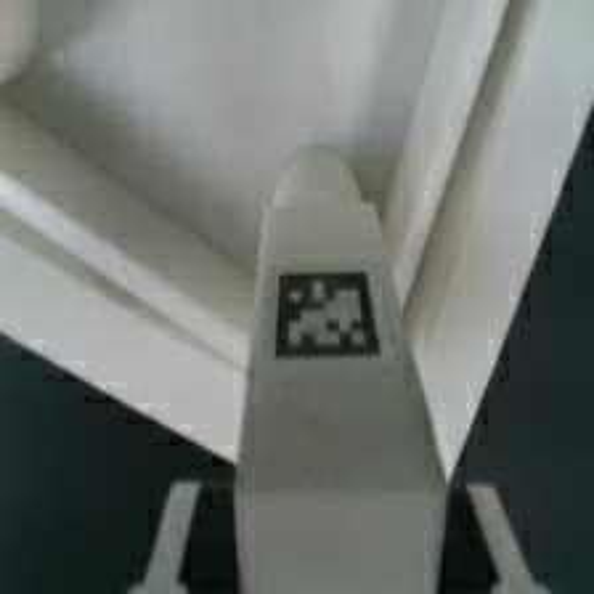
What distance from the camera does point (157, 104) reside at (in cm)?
14.4

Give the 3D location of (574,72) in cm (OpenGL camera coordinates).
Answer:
(7.0, 3.2, -10.7)

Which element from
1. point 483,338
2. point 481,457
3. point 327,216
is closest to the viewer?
point 327,216

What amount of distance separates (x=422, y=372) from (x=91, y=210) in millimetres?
111

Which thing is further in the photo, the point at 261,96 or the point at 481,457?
the point at 481,457

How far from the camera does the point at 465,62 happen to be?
0.111 metres

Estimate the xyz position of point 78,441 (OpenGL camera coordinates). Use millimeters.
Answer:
(-98, -37, -185)

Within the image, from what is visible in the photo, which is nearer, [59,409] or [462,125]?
[462,125]

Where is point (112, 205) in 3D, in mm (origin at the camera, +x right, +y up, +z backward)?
(-64, 17, -143)

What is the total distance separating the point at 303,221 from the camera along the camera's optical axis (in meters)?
0.100

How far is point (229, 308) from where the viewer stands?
0.452 ft

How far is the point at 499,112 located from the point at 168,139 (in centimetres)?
10.5

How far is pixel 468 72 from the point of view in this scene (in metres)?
0.110

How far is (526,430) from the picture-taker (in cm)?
17.1

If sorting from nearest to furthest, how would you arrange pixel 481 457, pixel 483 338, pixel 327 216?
pixel 327 216 → pixel 483 338 → pixel 481 457

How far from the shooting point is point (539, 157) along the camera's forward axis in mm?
113

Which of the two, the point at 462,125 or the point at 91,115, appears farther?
the point at 91,115

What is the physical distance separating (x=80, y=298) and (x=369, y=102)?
10.1 cm

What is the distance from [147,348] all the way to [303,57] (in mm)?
74

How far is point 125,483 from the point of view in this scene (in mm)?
189

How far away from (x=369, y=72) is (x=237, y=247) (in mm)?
58

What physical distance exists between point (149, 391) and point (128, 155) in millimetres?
48

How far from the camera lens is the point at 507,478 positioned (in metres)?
0.177
